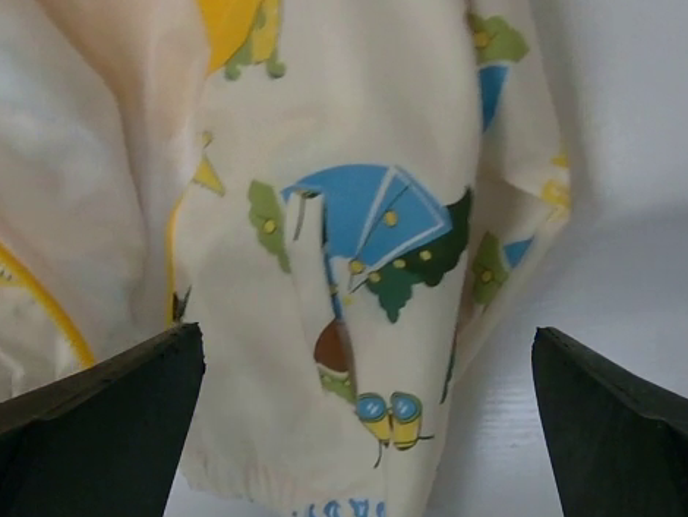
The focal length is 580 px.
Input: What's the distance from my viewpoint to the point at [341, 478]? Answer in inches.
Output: ~10.1 in
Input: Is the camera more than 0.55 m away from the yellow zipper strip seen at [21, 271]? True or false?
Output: False
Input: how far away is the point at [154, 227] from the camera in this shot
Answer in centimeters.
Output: ~33.4 cm
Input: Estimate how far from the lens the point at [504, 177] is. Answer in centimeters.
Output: ~20.2 cm
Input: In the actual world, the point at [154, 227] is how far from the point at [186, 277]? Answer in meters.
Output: ~0.077 m
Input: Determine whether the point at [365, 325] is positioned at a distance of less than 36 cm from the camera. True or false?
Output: True
